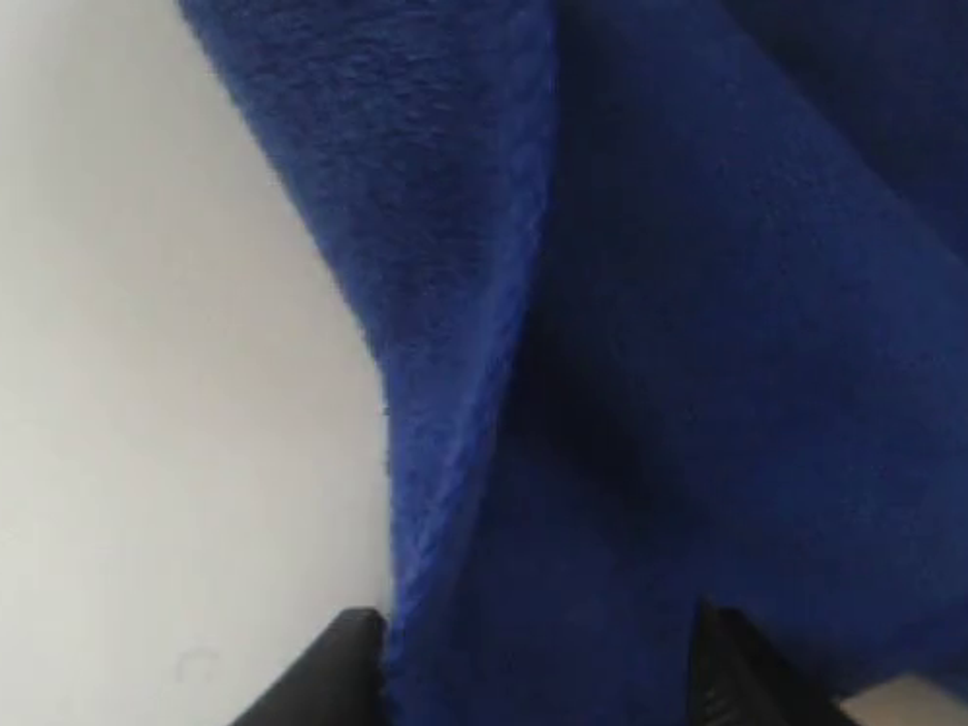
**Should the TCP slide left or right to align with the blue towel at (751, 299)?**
right

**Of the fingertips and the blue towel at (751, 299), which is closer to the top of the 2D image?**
the blue towel at (751, 299)

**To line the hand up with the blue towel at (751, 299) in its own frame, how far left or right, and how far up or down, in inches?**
1.1 right and 1.7 up

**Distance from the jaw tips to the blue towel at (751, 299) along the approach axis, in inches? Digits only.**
0.9

